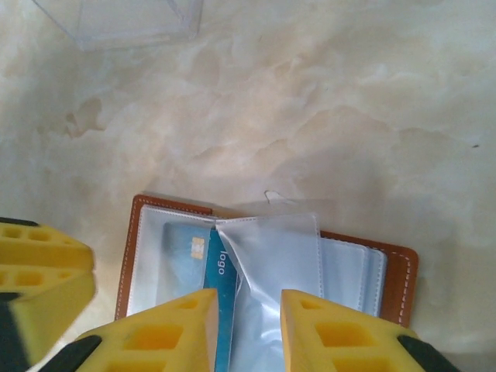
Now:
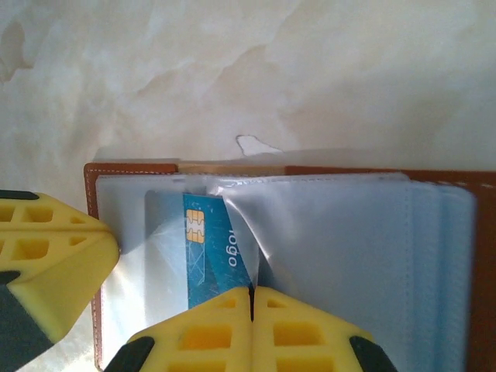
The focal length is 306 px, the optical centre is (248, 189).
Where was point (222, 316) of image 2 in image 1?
on the gripper
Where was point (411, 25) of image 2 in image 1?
[369, 140]
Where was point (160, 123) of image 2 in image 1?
[209, 178]
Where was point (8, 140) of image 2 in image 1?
[67, 181]
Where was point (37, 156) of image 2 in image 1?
[94, 195]
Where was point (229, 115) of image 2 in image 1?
[261, 177]
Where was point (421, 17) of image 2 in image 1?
[374, 137]
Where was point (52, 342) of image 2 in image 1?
moved
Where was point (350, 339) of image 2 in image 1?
on the gripper
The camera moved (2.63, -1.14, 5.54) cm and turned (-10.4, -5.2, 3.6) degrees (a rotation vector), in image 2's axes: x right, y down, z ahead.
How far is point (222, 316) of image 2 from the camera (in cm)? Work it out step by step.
In image 1: it moves with the camera, so can't triangulate
Depth by eye ≈ 7.2 cm
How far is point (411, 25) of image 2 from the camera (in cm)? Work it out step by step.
In image 1: (369, 140)
Lens distortion: small
Without the rotation = (369, 140) rotated by (10.4, 5.2, -3.6) degrees = (404, 68)
Disparity in y = 68 − 25 = 43 px
Pixels from centre = 68 − 189 = -121 px
Depth = (focal length × move down − pixels from centre × move ahead) ÷ disparity = (306 × (-1.14) − (-121) × 5.54) ÷ 43 = (-348.84 − (-670.34)) ÷ 43 = 321.5 ÷ 43 = 7.5 cm
